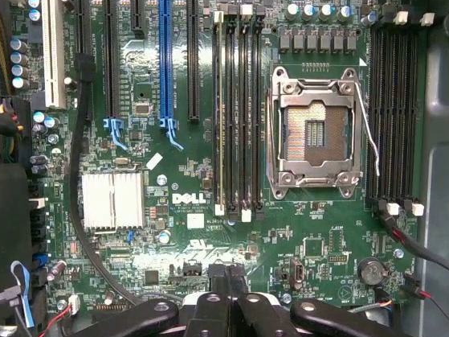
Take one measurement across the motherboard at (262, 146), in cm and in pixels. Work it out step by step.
Physical span: about 30.8 cm
Edge pixels: (33, 146), (420, 146)
Span in the image = 420 - 33 = 387 px
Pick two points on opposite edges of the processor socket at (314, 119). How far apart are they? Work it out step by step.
Physical span: about 8.3 cm
Edge pixels: (313, 187), (316, 80)
Span in the image = sqrt((316 - 313)^2 + (187 - 80)^2) = 107 px
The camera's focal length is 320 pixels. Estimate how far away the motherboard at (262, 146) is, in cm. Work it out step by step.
Depth = focal length * physical span / span in the image = 320 * 30.8 / 387 = 25.5 cm
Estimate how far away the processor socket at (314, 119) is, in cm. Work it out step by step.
Depth = focal length * physical span / span in the image = 320 * 8.3 / 107 = 24.8 cm
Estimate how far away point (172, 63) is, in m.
0.24
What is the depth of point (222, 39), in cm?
23.5
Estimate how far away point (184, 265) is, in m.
0.25
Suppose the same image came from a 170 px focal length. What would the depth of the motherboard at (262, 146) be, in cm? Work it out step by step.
Depth = focal length * physical span / span in the image = 170 * 30.8 / 387 = 13.5 cm
